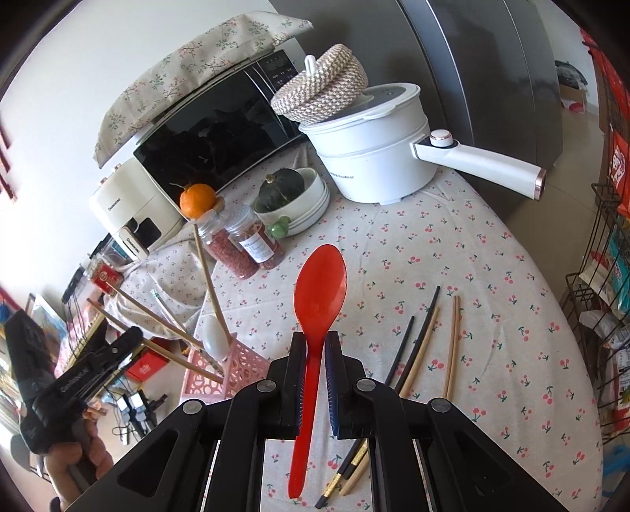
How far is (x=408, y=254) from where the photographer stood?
333 mm

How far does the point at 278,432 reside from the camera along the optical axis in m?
0.066

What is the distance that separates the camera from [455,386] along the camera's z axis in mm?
198

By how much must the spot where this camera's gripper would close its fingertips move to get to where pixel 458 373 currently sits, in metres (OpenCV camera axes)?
(0.144, 0.063, 0.076)

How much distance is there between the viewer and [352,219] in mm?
437

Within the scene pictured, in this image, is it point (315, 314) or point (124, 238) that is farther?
point (124, 238)

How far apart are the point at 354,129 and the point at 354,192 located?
130mm

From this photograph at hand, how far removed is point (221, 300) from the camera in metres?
0.467

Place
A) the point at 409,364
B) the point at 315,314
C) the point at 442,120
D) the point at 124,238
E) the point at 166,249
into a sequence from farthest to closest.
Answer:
the point at 166,249, the point at 124,238, the point at 442,120, the point at 409,364, the point at 315,314

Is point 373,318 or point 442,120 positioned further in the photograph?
point 442,120

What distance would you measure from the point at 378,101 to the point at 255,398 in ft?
1.379

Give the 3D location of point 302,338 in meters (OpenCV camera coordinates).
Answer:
(-0.007, 0.030, 0.115)

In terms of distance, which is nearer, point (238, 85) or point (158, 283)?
point (238, 85)

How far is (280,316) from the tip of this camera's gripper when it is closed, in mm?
250

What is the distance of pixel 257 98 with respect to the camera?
1.484 feet

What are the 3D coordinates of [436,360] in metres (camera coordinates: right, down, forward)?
(0.128, 0.090, 0.226)

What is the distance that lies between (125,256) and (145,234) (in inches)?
7.46

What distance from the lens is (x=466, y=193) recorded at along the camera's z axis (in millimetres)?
343

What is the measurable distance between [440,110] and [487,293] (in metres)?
0.410

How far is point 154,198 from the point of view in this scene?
1.838 feet

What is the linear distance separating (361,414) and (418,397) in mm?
184

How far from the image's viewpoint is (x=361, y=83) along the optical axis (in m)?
0.279

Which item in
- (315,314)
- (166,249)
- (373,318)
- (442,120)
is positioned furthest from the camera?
(166,249)

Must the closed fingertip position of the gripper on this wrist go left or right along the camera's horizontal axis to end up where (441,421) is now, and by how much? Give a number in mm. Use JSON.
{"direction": "right", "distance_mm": 38}

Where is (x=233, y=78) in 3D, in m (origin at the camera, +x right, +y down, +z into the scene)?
(-0.193, -0.458, 0.395)

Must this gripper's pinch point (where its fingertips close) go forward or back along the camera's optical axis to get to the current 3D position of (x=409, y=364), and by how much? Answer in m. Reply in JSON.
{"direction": "forward", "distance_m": 0.108}

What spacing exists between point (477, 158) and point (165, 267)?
0.753 meters
